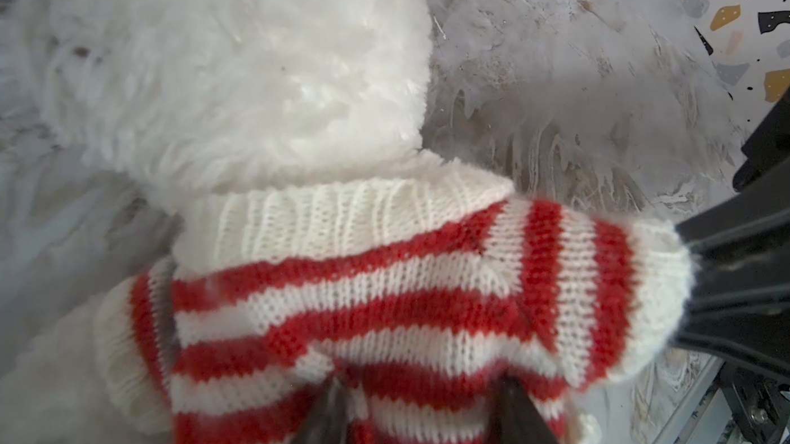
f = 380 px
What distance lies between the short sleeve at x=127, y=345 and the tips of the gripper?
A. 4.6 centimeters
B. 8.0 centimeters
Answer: B.
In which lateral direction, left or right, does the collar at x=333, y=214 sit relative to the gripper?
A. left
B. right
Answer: A.
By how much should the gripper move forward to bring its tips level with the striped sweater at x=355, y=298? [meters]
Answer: 0.007 meters
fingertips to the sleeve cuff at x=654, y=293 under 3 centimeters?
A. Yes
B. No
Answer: B.
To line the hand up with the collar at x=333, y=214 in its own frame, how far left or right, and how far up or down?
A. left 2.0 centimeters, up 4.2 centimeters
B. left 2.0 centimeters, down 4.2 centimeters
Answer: A.
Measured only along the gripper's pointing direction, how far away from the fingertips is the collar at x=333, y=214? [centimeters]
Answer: 1.6 centimeters
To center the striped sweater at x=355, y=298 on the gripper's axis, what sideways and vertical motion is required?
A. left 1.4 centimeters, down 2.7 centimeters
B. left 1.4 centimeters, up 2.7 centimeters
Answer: B.
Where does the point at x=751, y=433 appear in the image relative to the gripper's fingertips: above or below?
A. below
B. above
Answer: A.
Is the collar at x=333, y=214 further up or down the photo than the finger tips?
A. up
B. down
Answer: A.
